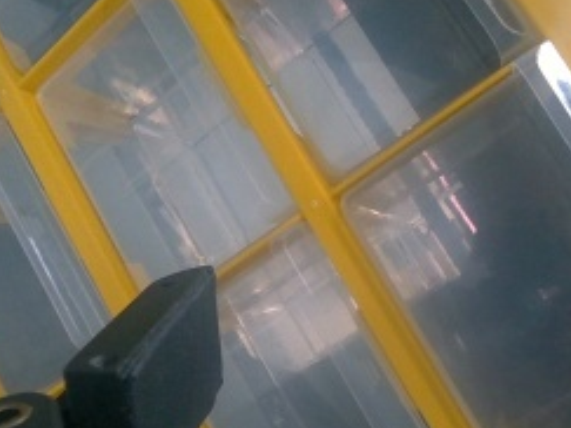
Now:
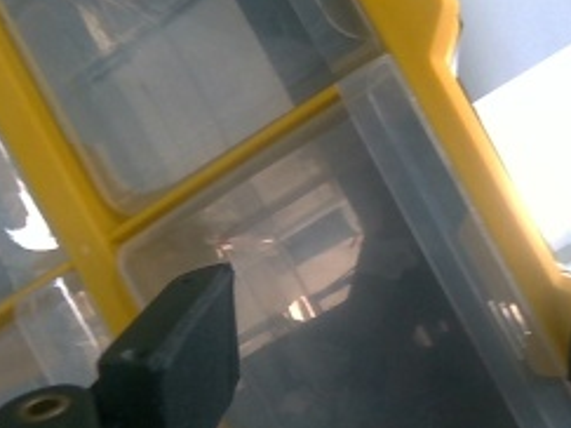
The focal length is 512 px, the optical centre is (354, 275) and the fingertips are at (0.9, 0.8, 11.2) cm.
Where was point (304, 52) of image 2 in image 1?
[470, 53]
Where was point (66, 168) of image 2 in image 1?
[299, 148]
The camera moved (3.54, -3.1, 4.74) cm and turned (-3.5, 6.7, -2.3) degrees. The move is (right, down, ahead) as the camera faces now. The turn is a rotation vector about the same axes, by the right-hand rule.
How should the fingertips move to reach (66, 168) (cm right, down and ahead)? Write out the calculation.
Same point in image 1: (299, 148)
Lens distortion: small
With the camera's turn undone = (299, 148) rotated by (3.5, -6.7, 2.3) degrees = (242, 108)
Shift in x = 242 - 66 = 176 px
Pixels from centre = 242 - 354 = -112 px
Depth = (focal length * move right - pixels from centre * move ahead) / shift = (512 * 3.54 - (-112) * 4.74) / 176 = (1812.48 - (-530.88)) / 176 = 2343.36 / 176 = 13.3 cm
Right of the camera = (x - centre x) * depth / focal length = (66 - 354) * 13.3 / 512 = -7.5 cm
Down from the camera = (y - centre y) * depth / focal length = (168 - 275) * 13.3 / 512 = -2.8 cm
From the fingertips = (right, down, depth) - fingertips = (-7.5, -2.8, 13.3) - (0.9, 0.8, 11.2) = (-8.4, -3.6, 2.1) cm
Between the fingers? no
